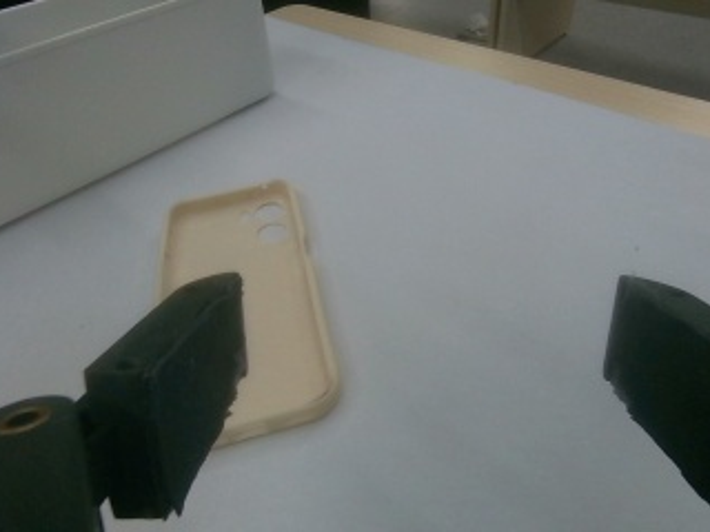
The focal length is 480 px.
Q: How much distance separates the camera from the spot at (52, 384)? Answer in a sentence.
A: From the viewpoint of this photo, the spot at (52, 384) is 234mm away.
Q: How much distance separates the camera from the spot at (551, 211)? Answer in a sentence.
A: From the viewpoint of this photo, the spot at (551, 211) is 275mm away.
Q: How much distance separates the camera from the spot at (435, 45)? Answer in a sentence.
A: From the viewpoint of this photo, the spot at (435, 45) is 518mm away.
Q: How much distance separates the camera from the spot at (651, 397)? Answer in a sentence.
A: From the viewpoint of this photo, the spot at (651, 397) is 79mm away.
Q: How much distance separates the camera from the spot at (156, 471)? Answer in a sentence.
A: From the viewpoint of this photo, the spot at (156, 471) is 68mm away.
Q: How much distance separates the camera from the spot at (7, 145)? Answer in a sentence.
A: From the viewpoint of this photo, the spot at (7, 145) is 301mm away.
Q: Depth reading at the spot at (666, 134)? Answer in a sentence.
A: Looking through the camera, the spot at (666, 134) is about 313mm away.
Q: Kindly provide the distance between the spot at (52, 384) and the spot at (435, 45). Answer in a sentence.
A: Measured in 3D, the distance from the spot at (52, 384) to the spot at (435, 45) is 470mm.
